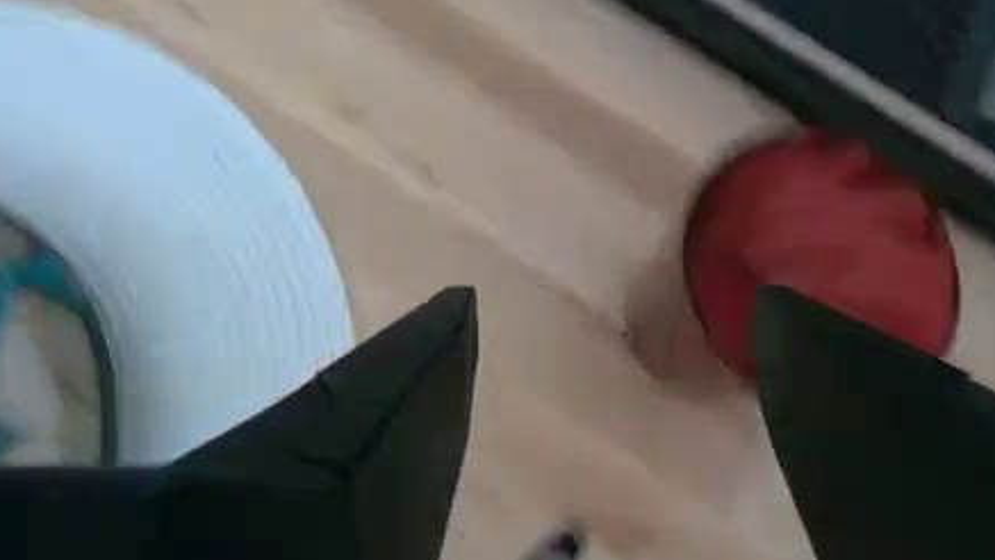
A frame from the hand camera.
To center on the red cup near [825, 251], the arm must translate right.
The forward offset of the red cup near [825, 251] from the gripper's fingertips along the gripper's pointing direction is 110 mm.
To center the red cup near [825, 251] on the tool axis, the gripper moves 76 mm to the right and 42 mm down.
